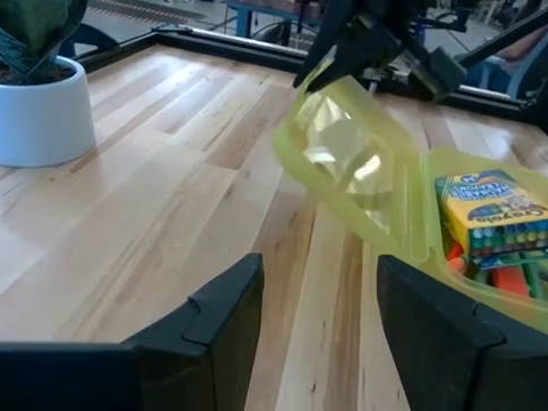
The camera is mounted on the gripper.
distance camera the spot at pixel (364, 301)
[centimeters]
25.5 centimeters, roughly.
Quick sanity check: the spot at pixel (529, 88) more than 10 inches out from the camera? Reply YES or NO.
YES.
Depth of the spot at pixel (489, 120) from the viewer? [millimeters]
624 millimeters, roughly.
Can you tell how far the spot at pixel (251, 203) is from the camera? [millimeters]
Maybe 335 millimeters.
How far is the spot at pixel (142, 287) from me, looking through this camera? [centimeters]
Close to 24.2 centimeters.
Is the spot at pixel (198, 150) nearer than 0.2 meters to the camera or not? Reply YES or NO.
NO.
